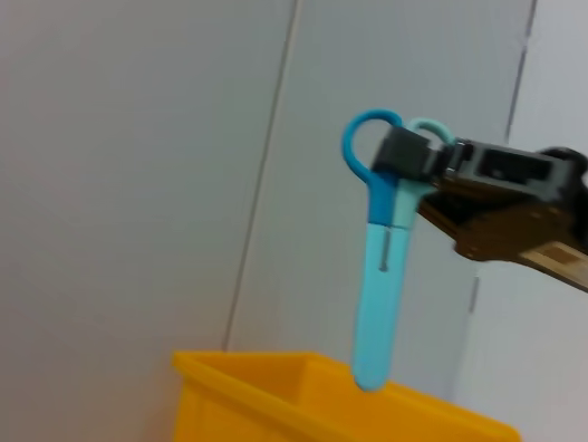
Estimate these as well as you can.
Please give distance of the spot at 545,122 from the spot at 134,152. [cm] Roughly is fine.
54 centimetres
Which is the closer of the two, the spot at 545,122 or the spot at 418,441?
The spot at 418,441
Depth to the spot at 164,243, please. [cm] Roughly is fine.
46 centimetres
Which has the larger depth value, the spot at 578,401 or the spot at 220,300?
The spot at 578,401
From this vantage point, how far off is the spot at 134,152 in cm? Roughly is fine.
43 centimetres
